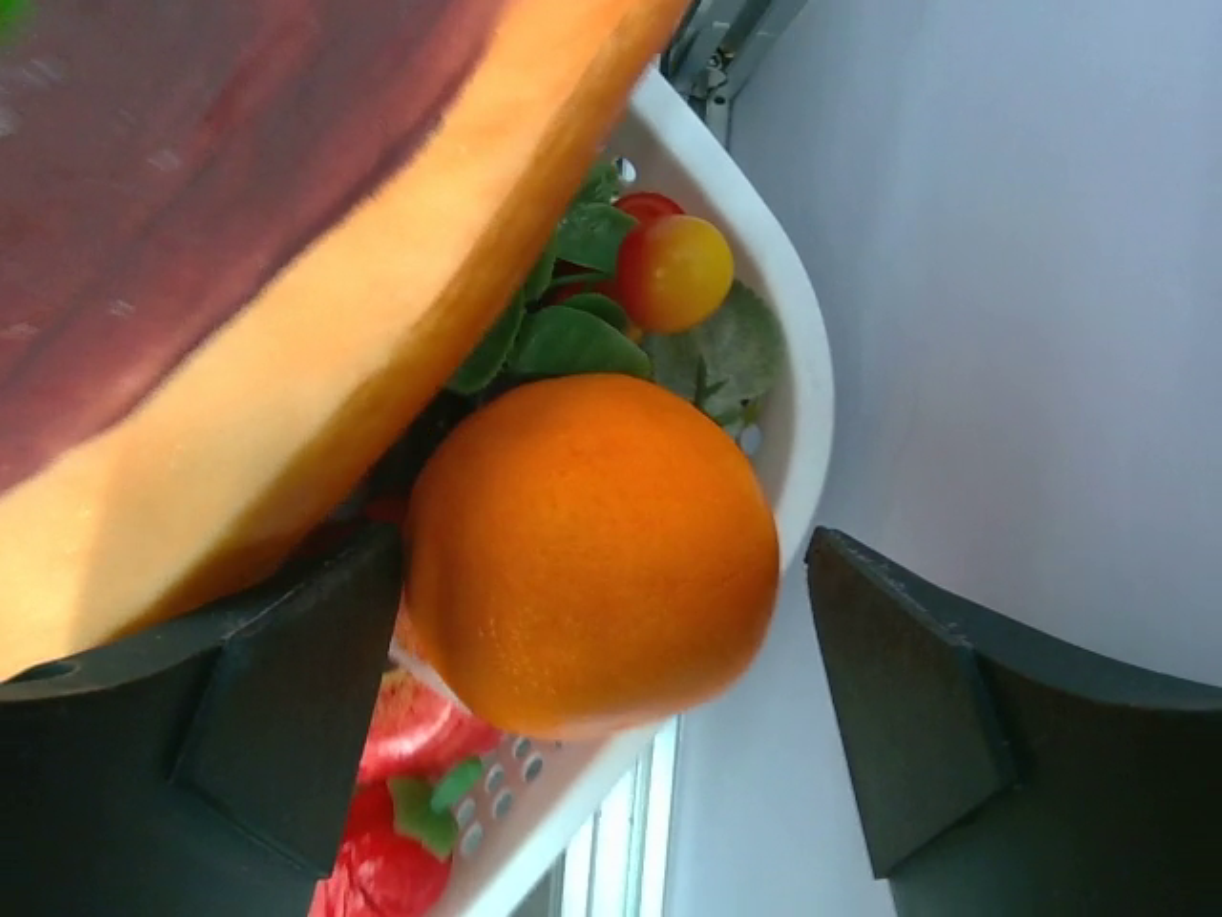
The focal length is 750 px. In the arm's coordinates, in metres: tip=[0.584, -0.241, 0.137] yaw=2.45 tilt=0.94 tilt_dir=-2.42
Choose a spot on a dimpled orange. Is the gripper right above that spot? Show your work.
Dimpled orange: at (594, 554)
Where the gripper would land: (599, 548)
Error right in the image ≈ -0.006 m
Error up in the image ≈ 0.001 m
Image right, in the arm's axes = (cos(yaw), sin(yaw)) = (cos(2.45), sin(2.45)) = (-0.770, 0.638)
Image up, in the arm's axes = (-sin(yaw), cos(yaw)) = (-0.638, -0.770)
Move = error right * image right + error up * image up = -0.006 * (-0.770, 0.638) + 0.001 * (-0.638, -0.770) = (0.004, -0.005) m
Goal = tip + move = (0.584, -0.241) + (0.004, -0.005) = (0.588, -0.246) m
Distance to move = sqrt(0.004^2 + (-0.005)^2) = 0.006 m
Lined up (within 0.02 m)? 0.006 < 0.02, so yes
